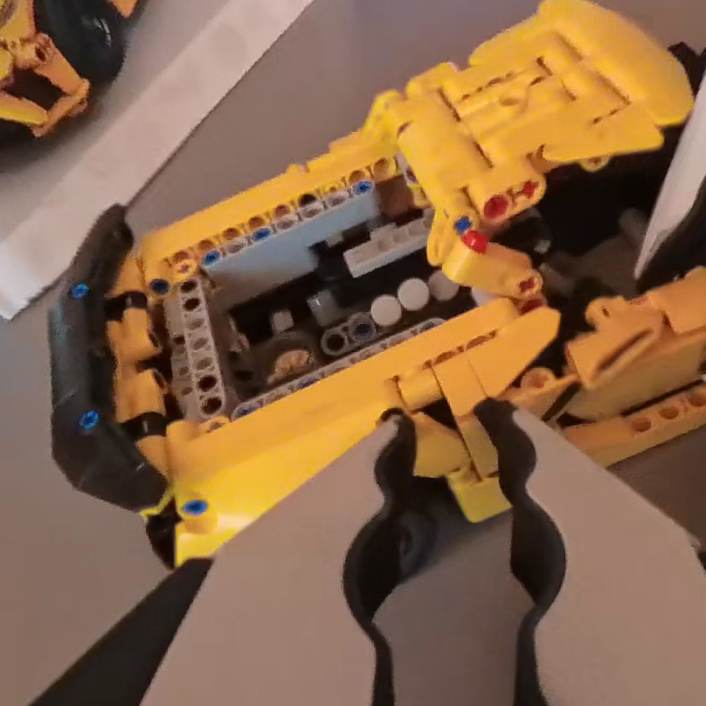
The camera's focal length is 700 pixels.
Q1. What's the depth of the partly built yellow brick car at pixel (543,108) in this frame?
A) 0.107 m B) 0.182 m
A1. B

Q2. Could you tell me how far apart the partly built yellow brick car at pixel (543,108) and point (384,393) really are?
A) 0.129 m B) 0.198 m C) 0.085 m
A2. C

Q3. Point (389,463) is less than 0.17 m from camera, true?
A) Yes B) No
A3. A

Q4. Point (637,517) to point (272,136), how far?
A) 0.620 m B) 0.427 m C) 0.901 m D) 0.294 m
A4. D

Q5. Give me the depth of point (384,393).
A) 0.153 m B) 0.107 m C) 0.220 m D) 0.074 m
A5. A

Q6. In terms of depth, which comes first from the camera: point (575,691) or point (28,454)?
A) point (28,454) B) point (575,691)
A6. B

